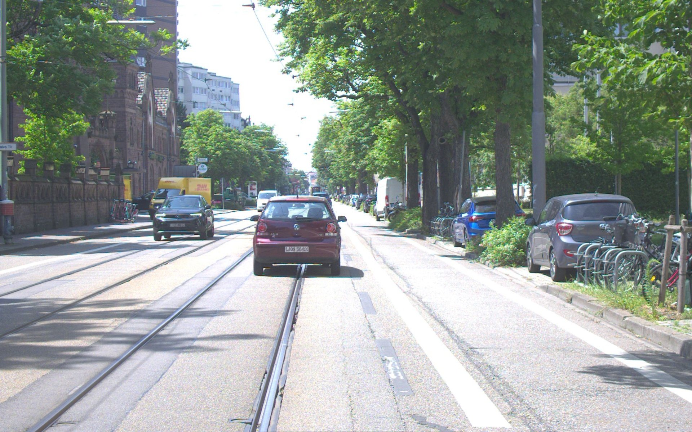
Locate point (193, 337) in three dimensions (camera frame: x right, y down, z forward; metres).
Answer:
(-1.61, 1.34, 13.22)

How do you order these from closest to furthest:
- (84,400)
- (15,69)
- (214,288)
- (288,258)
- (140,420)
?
(140,420)
(84,400)
(214,288)
(288,258)
(15,69)

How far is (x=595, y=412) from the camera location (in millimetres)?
8926

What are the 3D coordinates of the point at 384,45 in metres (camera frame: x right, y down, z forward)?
(1.54, -6.28, 46.83)

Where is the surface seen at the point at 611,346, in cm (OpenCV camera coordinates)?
(272, 136, 1253)

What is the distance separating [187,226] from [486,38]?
1666 centimetres

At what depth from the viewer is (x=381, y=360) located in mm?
11353

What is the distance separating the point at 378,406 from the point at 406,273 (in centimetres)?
1426

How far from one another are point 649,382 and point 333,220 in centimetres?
1207

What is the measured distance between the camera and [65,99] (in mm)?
52454

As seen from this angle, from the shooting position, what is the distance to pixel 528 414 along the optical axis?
8.77m

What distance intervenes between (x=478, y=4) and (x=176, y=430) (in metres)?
25.8

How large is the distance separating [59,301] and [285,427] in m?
10.3

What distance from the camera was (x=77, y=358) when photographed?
11.6 m

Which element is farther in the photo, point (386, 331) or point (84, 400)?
point (386, 331)

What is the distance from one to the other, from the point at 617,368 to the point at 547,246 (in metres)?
12.2

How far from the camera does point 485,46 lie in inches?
1112

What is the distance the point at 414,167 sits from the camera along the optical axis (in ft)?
226

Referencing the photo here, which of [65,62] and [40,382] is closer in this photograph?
[40,382]

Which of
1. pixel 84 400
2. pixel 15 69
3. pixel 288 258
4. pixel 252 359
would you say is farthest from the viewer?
pixel 15 69

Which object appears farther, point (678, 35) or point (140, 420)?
point (678, 35)

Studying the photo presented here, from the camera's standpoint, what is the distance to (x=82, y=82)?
1996 inches

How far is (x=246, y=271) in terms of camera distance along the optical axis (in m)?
23.7
